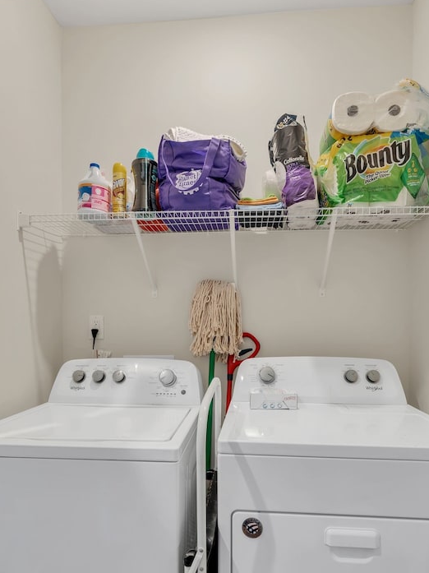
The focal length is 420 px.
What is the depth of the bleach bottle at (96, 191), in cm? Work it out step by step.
Edges: (94, 162), (94, 219)
Physical span: about 23.6 cm
Span in pixels = 219 - 162 = 57 px
Distance from the camera = focal length * physical span / span in pixels = 420 * 23.6 / 57 = 173.9 cm
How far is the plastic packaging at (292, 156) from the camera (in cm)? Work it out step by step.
Edges: (282, 115), (298, 203)
Physical span: about 35.3 cm
Span in pixels = sqrt((298 - 282)^2 + (203 - 115)^2) = 89 px
Distance from the camera = focal length * physical span / span in pixels = 420 * 35.3 / 89 = 166.6 cm
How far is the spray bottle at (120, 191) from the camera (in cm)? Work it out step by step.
Edges: (118, 162), (118, 214)
Physical span: about 21.9 cm
Span in pixels = 214 - 162 = 52 px
Distance from the camera = focal length * physical span / span in pixels = 420 * 21.9 / 52 = 176.9 cm
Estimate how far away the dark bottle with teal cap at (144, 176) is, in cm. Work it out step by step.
Edges: (144, 148), (144, 212)
Physical span: about 26.4 cm
Span in pixels = 212 - 148 = 64 px
Distance from the camera = focal length * physical span / span in pixels = 420 * 26.4 / 64 = 173.2 cm
